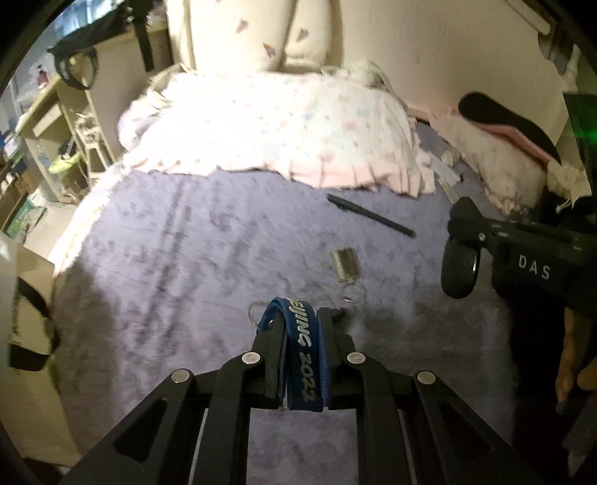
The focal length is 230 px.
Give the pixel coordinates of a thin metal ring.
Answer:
[258,310]

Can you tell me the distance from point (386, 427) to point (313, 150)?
382 millimetres

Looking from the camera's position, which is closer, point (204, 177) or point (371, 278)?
point (371, 278)

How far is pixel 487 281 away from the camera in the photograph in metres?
0.263

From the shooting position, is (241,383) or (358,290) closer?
(241,383)

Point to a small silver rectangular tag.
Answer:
(346, 263)

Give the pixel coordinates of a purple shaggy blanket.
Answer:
(168, 261)

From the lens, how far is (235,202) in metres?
0.339

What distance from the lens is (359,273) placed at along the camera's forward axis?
273mm

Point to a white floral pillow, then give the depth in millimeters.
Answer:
[280,127], 380 millimeters

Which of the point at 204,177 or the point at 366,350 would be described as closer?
the point at 366,350

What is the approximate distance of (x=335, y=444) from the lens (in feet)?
0.536

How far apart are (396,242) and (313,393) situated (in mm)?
262

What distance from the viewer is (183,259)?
277 millimetres

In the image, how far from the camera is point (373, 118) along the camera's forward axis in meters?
0.364

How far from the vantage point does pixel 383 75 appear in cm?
38.1

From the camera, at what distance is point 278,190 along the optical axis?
356mm

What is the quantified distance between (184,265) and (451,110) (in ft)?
2.731

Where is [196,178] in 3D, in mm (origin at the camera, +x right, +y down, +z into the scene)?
(-199, -144, 379)

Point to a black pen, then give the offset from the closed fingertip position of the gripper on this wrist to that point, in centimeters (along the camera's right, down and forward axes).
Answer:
(373, 216), offset (9.9, -9.0, 18.4)

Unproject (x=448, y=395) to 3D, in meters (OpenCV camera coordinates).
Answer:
(0.048, 0.046, 0.054)

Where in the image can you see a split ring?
(353,293)

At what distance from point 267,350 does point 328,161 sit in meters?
0.333
